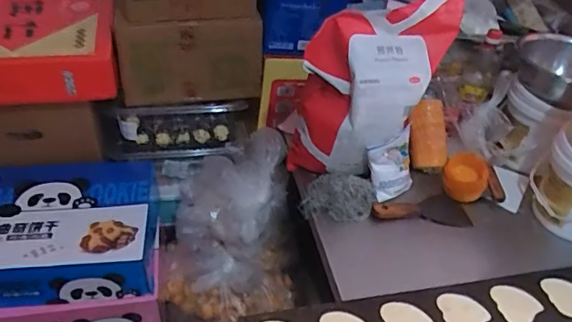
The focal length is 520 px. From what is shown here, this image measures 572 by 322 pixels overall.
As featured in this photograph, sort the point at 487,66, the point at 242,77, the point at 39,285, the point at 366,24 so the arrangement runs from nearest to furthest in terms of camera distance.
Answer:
the point at 366,24 → the point at 39,285 → the point at 242,77 → the point at 487,66

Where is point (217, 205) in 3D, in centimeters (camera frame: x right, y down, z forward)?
(-14.9, 9.8, 112.5)

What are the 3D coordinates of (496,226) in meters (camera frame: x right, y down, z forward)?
(0.413, 0.129, 1.008)

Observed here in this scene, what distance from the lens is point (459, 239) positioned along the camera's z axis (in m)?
0.978

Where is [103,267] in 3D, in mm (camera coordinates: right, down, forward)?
(-340, 199, 969)

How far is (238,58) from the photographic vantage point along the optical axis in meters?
1.055

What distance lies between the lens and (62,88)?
1.006 metres

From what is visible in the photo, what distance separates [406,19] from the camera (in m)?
0.886

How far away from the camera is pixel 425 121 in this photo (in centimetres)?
105.1

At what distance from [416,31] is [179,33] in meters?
0.456

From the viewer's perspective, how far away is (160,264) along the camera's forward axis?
125.1cm

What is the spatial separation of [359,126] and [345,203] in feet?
0.488

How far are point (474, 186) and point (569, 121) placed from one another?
0.690 feet

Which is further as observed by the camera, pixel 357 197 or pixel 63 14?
pixel 63 14

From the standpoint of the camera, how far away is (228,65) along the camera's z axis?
1.064 meters

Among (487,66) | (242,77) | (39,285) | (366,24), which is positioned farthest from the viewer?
(487,66)

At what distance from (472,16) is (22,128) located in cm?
102.4

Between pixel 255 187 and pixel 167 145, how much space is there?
26.2 cm

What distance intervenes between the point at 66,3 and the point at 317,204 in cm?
68.8

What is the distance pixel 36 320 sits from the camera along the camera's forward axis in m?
1.021

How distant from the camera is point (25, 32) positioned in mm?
1040

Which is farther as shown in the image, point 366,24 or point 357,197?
point 357,197
